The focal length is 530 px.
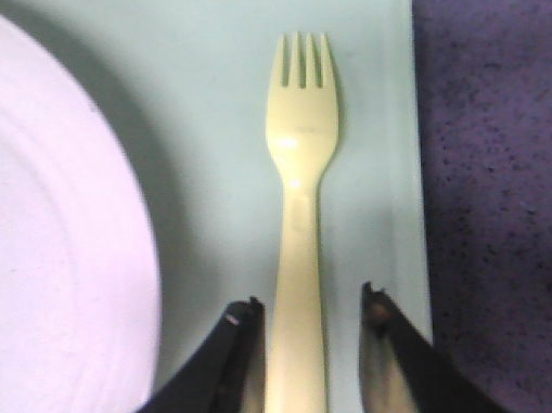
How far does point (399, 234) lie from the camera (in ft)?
0.624

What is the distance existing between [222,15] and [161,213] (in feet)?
0.254

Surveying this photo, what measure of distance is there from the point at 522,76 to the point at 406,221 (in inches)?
2.74

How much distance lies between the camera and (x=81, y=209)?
0.198 m

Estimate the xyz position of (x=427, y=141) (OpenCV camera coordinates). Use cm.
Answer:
(5.6, -2.4, 19.5)

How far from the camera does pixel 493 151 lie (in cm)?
19.2

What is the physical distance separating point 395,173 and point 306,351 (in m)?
0.071

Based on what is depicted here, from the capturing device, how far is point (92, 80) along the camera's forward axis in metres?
0.204

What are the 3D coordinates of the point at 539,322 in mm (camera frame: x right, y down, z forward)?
(93, 41, 186)

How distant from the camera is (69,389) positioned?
197 millimetres

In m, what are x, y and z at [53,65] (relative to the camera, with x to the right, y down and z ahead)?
(-0.071, -0.045, 0.173)

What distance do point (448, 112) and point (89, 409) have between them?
6.56 inches

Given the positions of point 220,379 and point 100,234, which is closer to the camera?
point 220,379

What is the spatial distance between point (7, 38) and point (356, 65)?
118 millimetres

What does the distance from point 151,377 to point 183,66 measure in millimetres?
110

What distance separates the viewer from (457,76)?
19.5 centimetres

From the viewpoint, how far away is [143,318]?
0.177 m

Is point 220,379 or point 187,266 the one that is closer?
point 220,379

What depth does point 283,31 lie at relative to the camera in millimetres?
199

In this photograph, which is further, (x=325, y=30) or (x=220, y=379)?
(x=325, y=30)

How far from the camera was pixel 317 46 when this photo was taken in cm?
19.8
